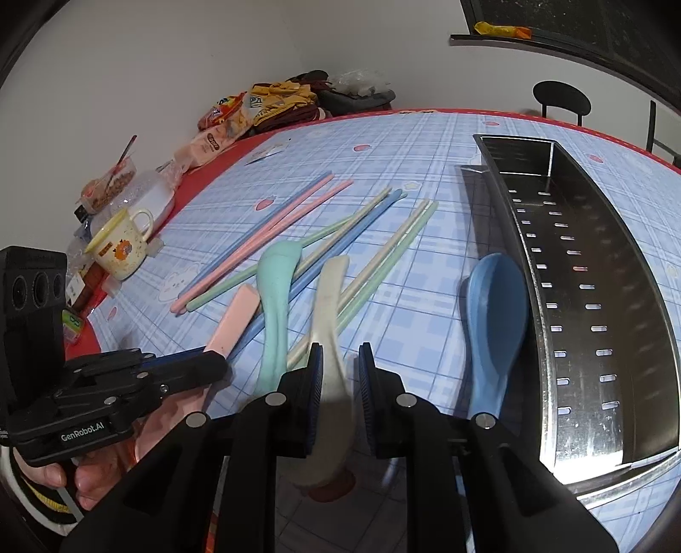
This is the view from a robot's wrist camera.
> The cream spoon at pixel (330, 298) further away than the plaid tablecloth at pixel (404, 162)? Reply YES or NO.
NO
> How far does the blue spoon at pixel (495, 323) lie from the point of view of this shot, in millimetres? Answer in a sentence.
The blue spoon at pixel (495, 323) sits 119 mm from the camera.
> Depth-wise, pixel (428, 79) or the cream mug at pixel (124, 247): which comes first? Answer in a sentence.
Of the cream mug at pixel (124, 247) and pixel (428, 79), the one nearer the lens is the cream mug at pixel (124, 247).
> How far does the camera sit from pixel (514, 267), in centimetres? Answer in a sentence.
Pixel (514, 267) has a depth from the camera of 11.4 cm.
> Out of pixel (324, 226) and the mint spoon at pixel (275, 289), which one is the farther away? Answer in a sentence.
Comparing the mint spoon at pixel (275, 289) and pixel (324, 226), the more distant object is pixel (324, 226).
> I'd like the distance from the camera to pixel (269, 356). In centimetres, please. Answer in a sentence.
The distance from the camera to pixel (269, 356) is 14.7 cm.
